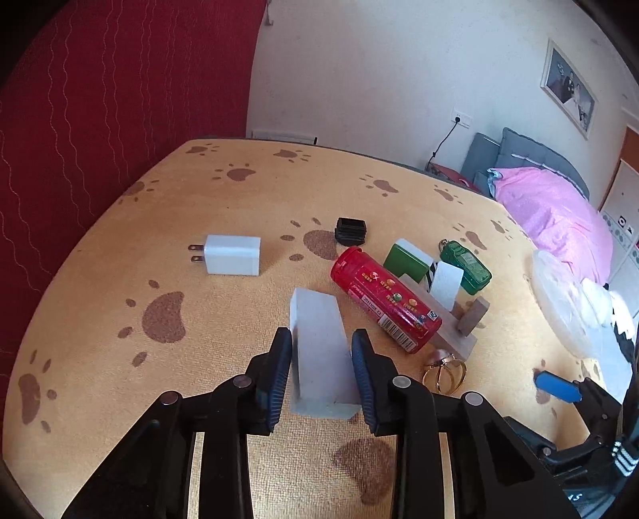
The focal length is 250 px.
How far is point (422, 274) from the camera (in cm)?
20.8
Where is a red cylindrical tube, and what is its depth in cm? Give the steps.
Pixel: (385, 300)
Opposite edges: (370, 312), (400, 281)
Size in pixels = √((400 - 370)² + (312 - 281)²) = 43 px
Real size ≈ 3.1 cm
Distance from the camera = focal length · real size / size in pixels = 250 · 3.1 / 43 = 18.0 cm
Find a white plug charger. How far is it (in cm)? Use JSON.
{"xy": [231, 254], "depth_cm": 17.2}
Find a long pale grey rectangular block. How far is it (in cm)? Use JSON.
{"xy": [319, 343], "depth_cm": 12.5}
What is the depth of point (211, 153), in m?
0.360
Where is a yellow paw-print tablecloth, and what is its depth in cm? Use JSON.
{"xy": [119, 288], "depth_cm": 15.5}
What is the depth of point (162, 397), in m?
0.063
